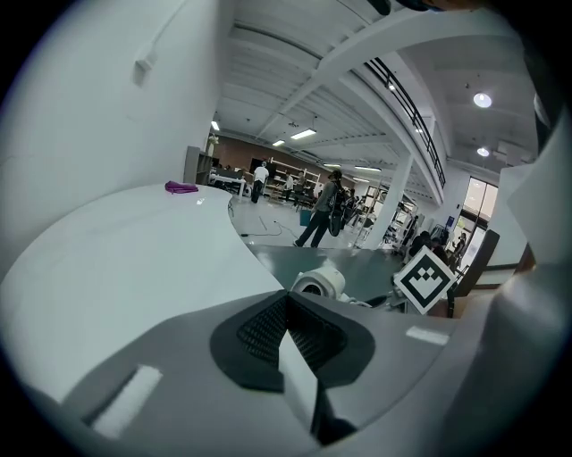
**Question:** Estimate depth: the point at (371, 232).
**Answer:** 9.9 feet

**Question:** Estimate depth: the point at (355, 174).
**Answer:** 15.7 feet

**Question:** Estimate depth: the point at (311, 105).
**Answer:** 7.7 feet

**Question:** Estimate depth: the point at (179, 197).
**Answer:** 1.6 feet

**Question:** Estimate depth: the point at (379, 131).
**Answer:** 7.8 feet

**Question:** Estimate depth: the point at (277, 317).
**Answer:** 0.3 feet

**Question:** what is distance of the point at (345, 245) to the camera
**Answer:** 11.1 feet

**Question:** How far is the point at (355, 174) from the point at (311, 105)?
**Answer:** 11.0 feet

